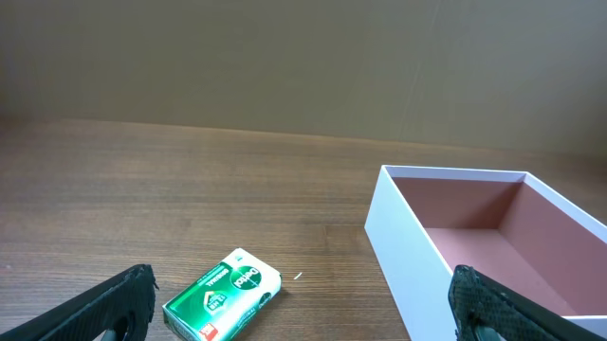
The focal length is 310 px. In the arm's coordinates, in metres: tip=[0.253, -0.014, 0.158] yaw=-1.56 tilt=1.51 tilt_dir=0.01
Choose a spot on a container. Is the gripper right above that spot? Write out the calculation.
Container: pixel (398, 242)
Going straight down, the gripper lands: below the image
Offset right in the image ≈ 0.107 m
Offset up in the image ≈ 0.159 m
Image right, in the arm's axes = (cos(yaw), sin(yaw)) = (cos(-1.56), sin(-1.56)) = (0.011, -1.000)
Image up, in the arm's axes = (-sin(yaw), cos(yaw)) = (1.000, 0.011)
Move = offset right × image right + offset up × image up = 0.107 × (0.011, -1.000) + 0.159 × (1.000, 0.011) = (0.160, -0.105) m
Target = tip + move = (0.253, -0.014) + (0.160, -0.105) = (0.413, -0.119) m
Length of the move = √(0.160² + (-0.105)²) = 0.191 m
Lined up (within 0.02 m)? 0.191 ≥ 0.02, so no
